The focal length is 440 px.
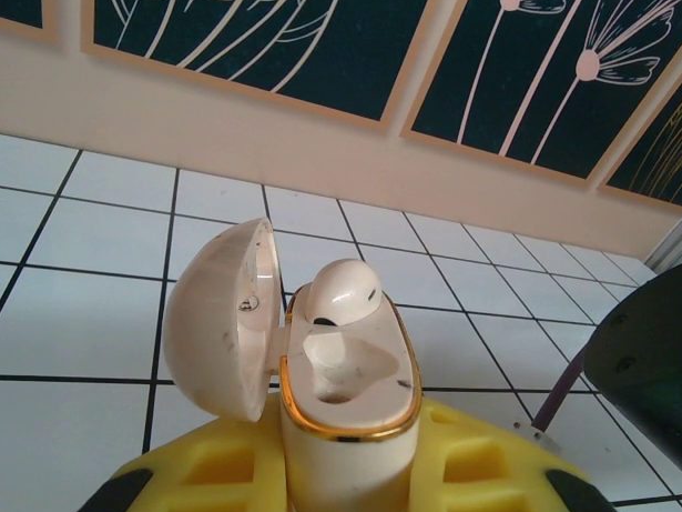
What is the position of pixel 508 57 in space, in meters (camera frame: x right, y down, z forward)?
(0.197, -0.234, 0.519)

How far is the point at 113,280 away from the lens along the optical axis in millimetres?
334

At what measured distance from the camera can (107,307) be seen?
312 millimetres

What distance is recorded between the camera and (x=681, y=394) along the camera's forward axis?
0.358 feet

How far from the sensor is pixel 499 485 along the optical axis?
5.9 cm

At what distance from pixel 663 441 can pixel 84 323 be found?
12.45 inches

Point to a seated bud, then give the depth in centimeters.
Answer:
(339, 293), 8.3 centimeters

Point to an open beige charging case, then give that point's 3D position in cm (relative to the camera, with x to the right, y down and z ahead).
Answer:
[347, 438], at (0.1, 2.5, 5.9)

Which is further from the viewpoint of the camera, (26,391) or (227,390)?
(26,391)

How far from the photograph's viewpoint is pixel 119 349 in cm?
28.8

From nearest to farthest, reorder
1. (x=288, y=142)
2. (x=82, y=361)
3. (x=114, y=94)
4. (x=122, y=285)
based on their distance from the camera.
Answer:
(x=82, y=361) → (x=122, y=285) → (x=114, y=94) → (x=288, y=142)

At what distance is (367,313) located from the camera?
0.087 m

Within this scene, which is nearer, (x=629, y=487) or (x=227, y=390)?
(x=227, y=390)

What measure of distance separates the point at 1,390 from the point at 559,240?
746 mm

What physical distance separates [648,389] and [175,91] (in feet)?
1.554

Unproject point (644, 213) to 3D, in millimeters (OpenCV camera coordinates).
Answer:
(511, -71, 740)

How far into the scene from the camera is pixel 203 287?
6.4 cm

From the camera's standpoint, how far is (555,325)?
1.661 feet

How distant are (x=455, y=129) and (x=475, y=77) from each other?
0.065 meters
